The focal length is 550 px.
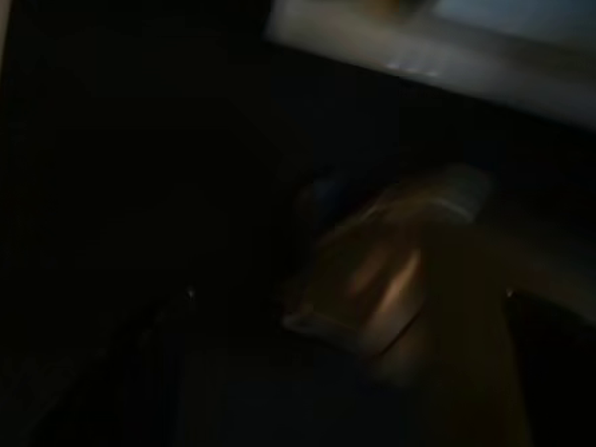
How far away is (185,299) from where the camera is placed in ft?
0.34

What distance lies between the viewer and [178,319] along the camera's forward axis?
0.10 m

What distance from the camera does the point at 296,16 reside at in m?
0.65

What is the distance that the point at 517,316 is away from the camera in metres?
0.10

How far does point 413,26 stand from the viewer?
64.8 cm

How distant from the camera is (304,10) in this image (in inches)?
25.42

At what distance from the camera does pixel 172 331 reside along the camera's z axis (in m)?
0.10
